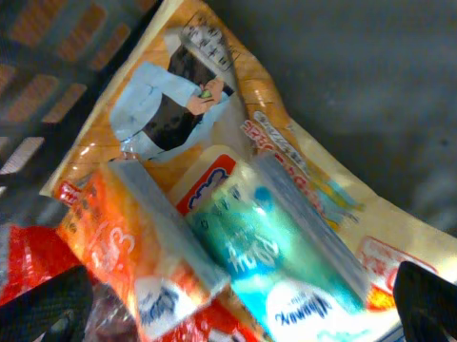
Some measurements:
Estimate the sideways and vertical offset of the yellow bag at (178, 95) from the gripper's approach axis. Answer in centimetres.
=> left by 3.1, up by 4.0
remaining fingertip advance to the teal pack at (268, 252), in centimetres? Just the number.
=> 2.7
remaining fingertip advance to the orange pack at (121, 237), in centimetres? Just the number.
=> 3.1
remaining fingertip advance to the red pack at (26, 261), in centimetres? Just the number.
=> 4.1
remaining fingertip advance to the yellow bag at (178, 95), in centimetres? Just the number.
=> 7.6
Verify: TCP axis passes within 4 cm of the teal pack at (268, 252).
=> yes
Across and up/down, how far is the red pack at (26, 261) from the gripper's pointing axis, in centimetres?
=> left by 10.4, down by 3.1
